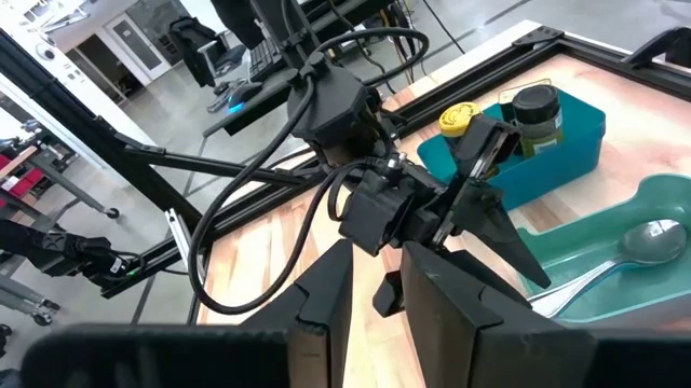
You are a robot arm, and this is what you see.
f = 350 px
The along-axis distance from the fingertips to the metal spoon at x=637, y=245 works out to 168 mm.
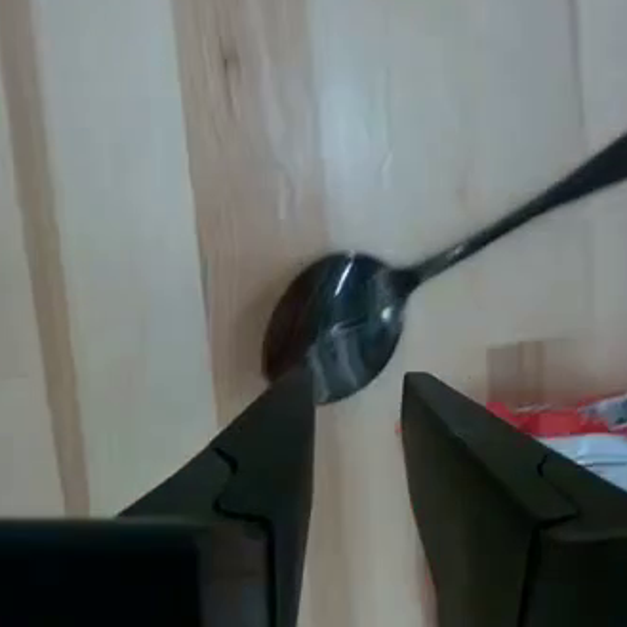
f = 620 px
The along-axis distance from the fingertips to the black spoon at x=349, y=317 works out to 60 mm.
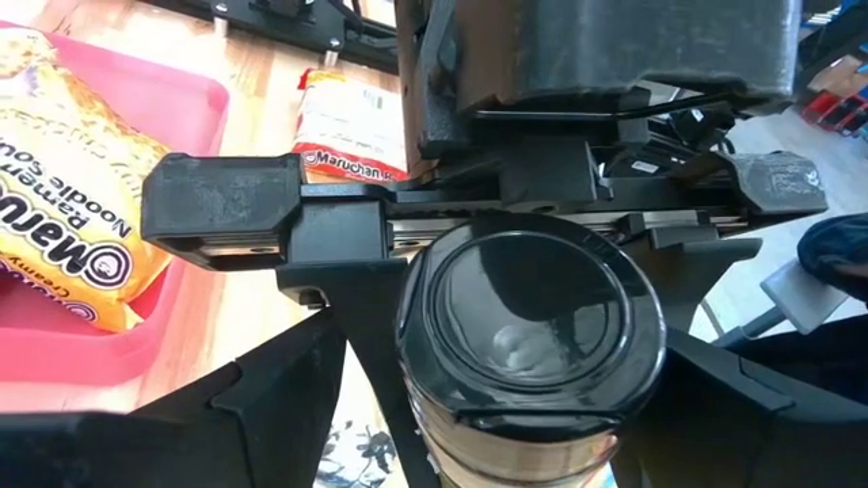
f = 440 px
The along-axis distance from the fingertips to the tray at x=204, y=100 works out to 199 mm.
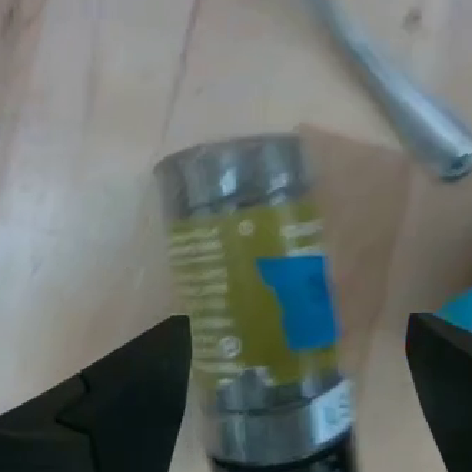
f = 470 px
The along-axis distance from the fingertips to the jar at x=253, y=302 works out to 8 mm.
